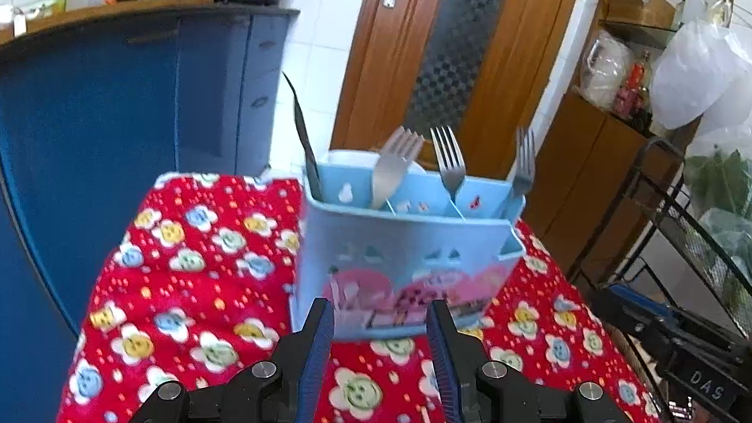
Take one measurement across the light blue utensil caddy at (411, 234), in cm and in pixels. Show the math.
Actual size ≈ 14.0 cm
Edge pixels: (403, 337), (416, 174)
Size in pixels = √((416 − 403)² + (337 − 174)²) = 164 px
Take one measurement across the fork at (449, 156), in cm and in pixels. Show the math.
Actual size ≈ 5.7 cm
Edge pixels: (442, 126), (457, 191)
Size in pixels = √((457 − 442)² + (191 − 126)²) = 67 px
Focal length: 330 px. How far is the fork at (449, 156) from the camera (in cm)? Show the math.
Distance from the camera = focal length × actual size ÷ size in pixels = 330 × 5.7 ÷ 67 = 28.1 cm
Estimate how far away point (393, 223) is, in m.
0.197
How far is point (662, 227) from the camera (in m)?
0.383
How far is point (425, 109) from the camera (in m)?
1.373
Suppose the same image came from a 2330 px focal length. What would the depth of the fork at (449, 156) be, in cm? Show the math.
Distance from the camera = focal length × actual size ÷ size in pixels = 2330 × 5.7 ÷ 67 = 198.2 cm
